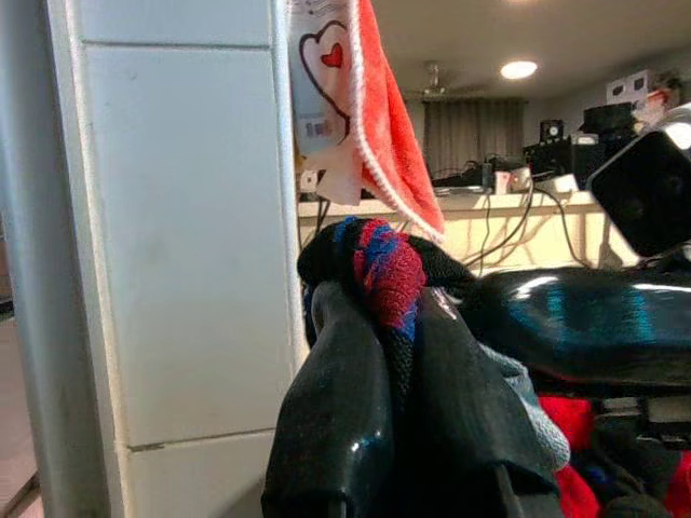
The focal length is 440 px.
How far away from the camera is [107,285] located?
0.963 feet

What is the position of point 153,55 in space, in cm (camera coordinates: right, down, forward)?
(-13.1, -13.7, 29.4)

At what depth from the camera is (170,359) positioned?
1.017 feet

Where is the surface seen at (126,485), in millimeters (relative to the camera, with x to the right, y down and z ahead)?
(-157, 160, 309)

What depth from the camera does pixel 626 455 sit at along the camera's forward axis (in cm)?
34.3

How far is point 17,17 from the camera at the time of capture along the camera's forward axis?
27.4 centimetres

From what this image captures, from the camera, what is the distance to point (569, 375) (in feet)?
0.320

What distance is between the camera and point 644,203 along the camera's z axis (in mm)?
176

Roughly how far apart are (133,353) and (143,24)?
0.730 feet

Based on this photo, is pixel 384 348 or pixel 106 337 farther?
pixel 106 337

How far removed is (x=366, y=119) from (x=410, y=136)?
87mm

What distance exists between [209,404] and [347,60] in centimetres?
30.0

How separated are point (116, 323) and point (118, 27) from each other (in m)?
0.197

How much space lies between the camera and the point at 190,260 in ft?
1.009

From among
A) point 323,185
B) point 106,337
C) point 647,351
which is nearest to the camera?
point 647,351

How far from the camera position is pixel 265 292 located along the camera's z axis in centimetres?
32.4

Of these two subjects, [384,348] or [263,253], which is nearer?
[384,348]
